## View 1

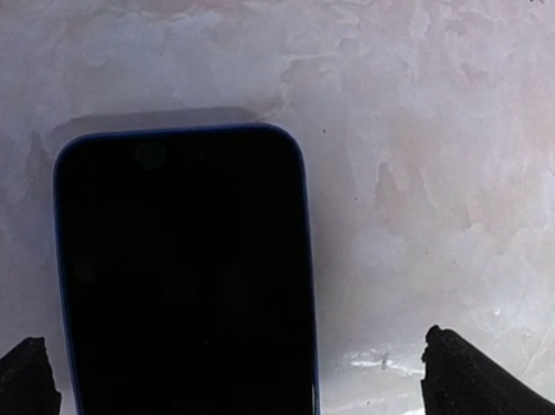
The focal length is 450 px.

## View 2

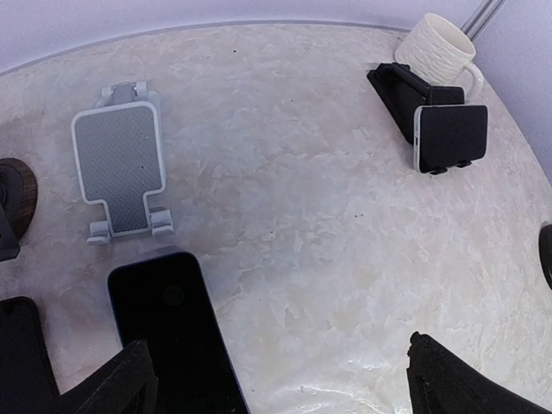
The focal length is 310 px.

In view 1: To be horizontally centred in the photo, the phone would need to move right.
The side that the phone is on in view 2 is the right.
